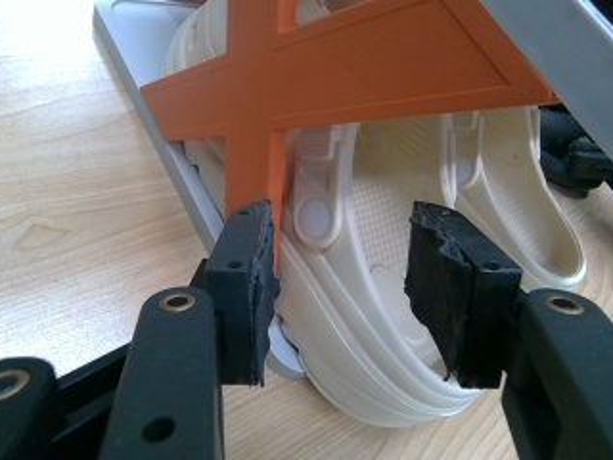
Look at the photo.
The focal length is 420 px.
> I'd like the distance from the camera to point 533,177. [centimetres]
Roughly 27.5 centimetres from the viewpoint.
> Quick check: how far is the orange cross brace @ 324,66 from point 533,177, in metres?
0.210 metres or so.
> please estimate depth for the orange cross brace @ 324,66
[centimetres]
It's about 12.3 centimetres away.
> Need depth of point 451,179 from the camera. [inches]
It's about 8.2 inches away.
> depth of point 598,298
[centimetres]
Maybe 37.4 centimetres.
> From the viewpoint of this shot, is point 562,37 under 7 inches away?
Yes
